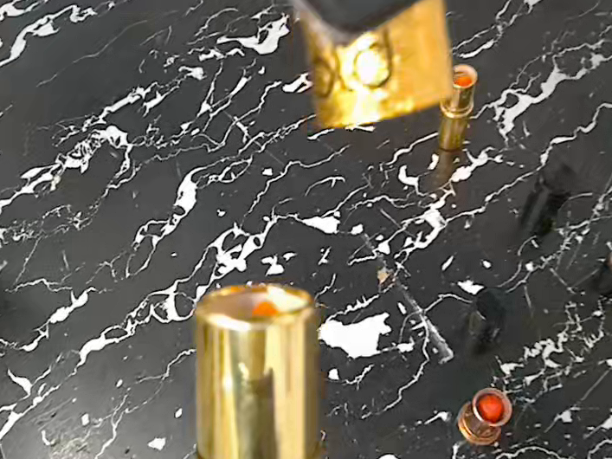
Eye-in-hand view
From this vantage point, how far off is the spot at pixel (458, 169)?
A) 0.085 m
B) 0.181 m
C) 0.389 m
C

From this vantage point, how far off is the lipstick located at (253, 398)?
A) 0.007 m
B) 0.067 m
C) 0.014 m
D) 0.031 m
B

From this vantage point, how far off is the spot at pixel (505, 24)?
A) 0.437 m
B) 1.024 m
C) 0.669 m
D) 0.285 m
A

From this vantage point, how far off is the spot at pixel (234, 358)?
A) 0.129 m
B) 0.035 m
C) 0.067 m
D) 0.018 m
C

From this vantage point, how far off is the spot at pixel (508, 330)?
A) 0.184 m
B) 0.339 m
B

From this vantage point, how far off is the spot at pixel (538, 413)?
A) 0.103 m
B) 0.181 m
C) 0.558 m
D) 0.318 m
D

